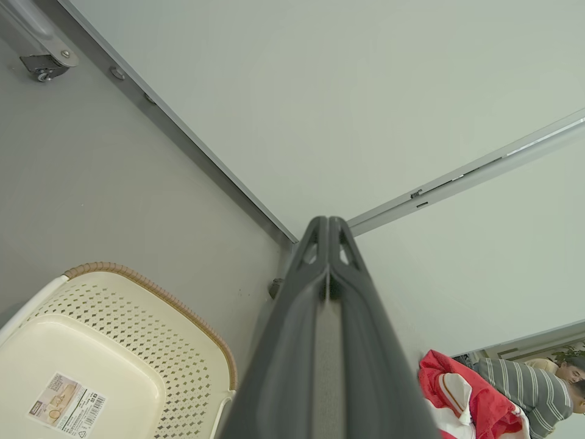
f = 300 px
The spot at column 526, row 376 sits 1806 millimetres from the camera.
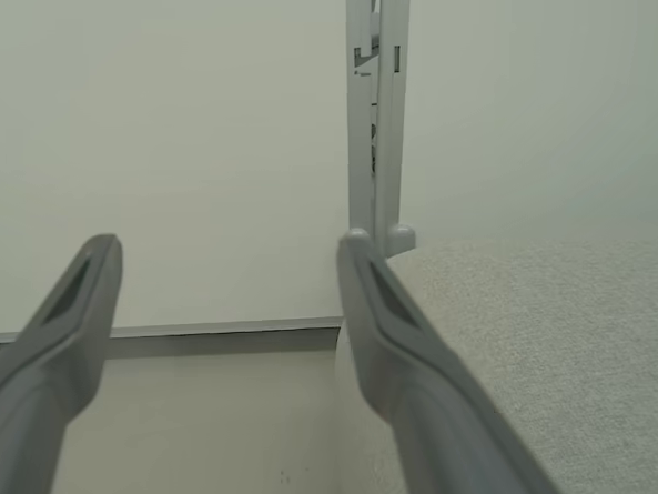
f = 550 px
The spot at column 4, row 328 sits 866 millimetres from the camera.
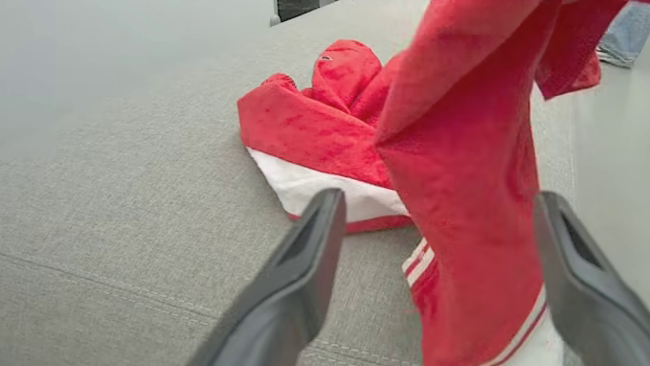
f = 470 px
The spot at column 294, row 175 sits 333 millimetres from the camera.
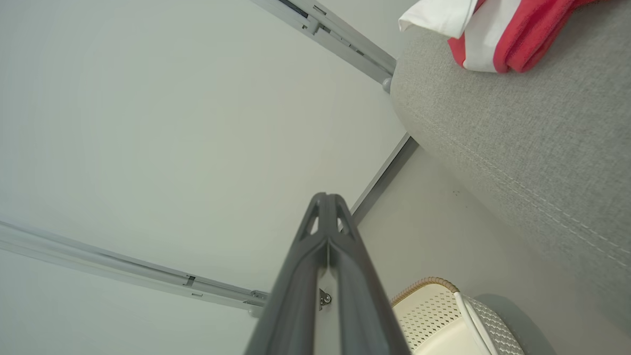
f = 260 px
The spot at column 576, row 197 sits 162 millimetres from the camera.
